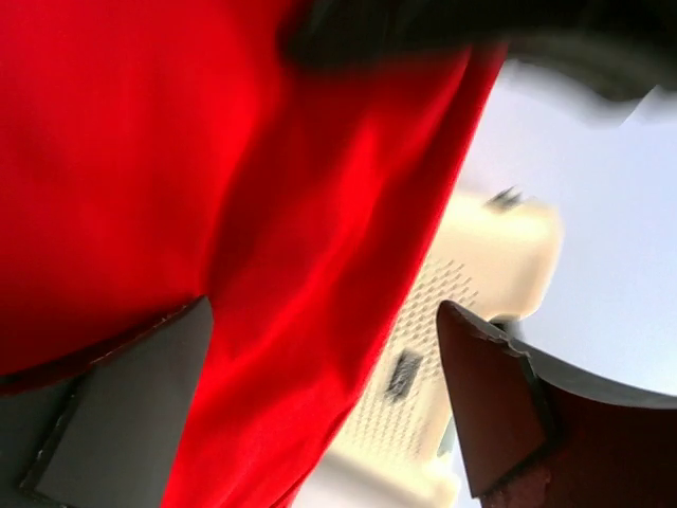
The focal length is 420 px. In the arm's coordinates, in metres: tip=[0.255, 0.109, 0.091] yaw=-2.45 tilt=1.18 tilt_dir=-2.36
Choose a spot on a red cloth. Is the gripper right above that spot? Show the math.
Red cloth: pixel (177, 164)
Spot straight below the gripper: (235, 276)
Gap right in the image ≈ 0.001 m
Gap up in the image ≈ 0.046 m
Image right, in the arm's axes = (cos(yaw), sin(yaw)) = (cos(-2.45), sin(-2.45)) = (-0.770, -0.638)
Image up, in the arm's axes = (-sin(yaw), cos(yaw)) = (0.638, -0.770)
Move = gap right * image right + gap up * image up = 0.001 * (-0.770, -0.638) + 0.046 * (0.638, -0.770) = (0.029, -0.036) m
New position = tip + move = (0.255, 0.109) + (0.029, -0.036) = (0.284, 0.073) m
Length of the move = sqrt(0.029^2 + (-0.036)^2) = 0.046 m
Lined up (within 0.02 m)? 0.046 >= 0.02, so no
